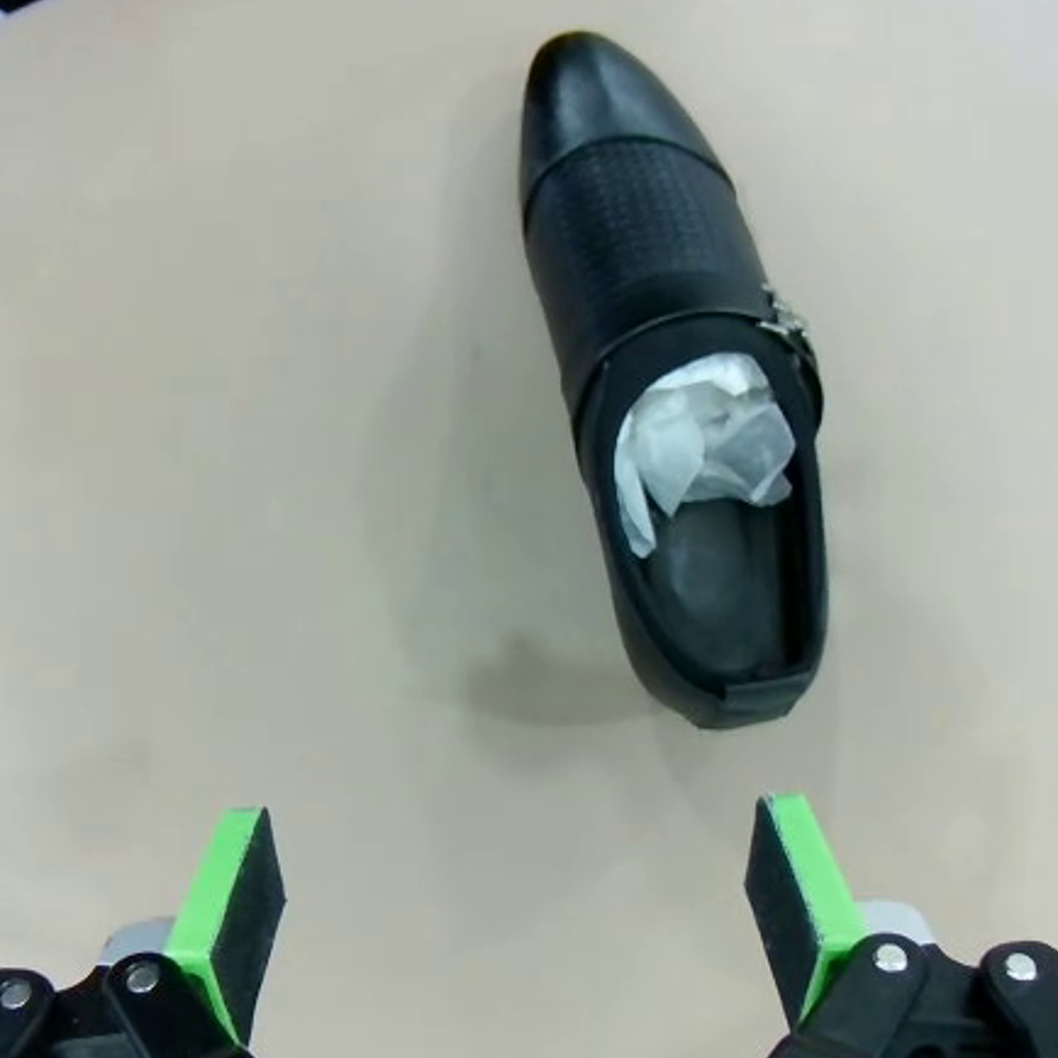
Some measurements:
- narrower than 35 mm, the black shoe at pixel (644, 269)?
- no
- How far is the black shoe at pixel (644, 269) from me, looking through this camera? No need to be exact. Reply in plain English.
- The range from the camera to the black shoe at pixel (644, 269) is 271 mm.
